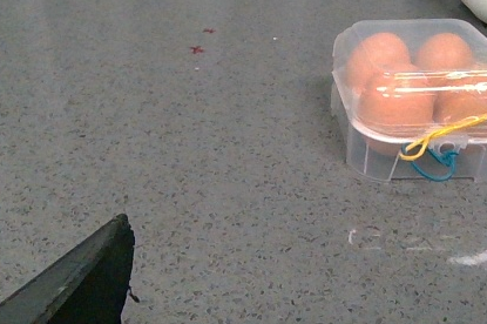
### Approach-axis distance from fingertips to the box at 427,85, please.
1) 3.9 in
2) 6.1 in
2

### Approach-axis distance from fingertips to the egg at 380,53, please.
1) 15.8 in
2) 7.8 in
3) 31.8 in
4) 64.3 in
2

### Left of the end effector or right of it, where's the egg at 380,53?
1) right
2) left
1

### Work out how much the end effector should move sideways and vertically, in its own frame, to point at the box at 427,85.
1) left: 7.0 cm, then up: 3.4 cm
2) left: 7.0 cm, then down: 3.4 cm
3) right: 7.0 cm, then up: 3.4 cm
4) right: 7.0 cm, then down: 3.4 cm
4

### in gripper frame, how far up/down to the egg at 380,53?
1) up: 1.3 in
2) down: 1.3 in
2

